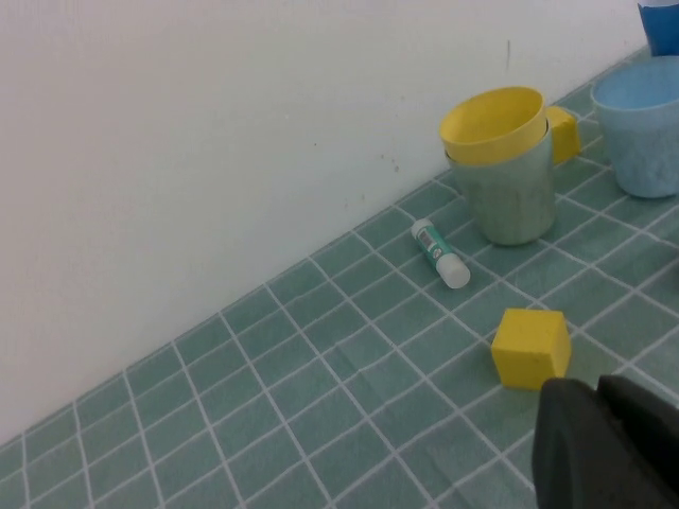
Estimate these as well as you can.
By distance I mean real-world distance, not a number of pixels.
measured distance the spot at pixel (327,46) to the spot at pixel (321,370): 273 mm
the spot at pixel (115,480) or the spot at pixel (150,273) farther away: the spot at pixel (150,273)
distance camera to the spot at pixel (79,427): 556 mm
the spot at pixel (327,46) z distance from camera: 551 mm
measured depth of the spot at pixel (179,239): 568 mm
the spot at pixel (606,185) camera range: 552 mm
measured distance the spot at pixel (115,480) to the spot at pixel (79,427): 90 mm
viewer distance to the spot at pixel (321,370): 500 mm
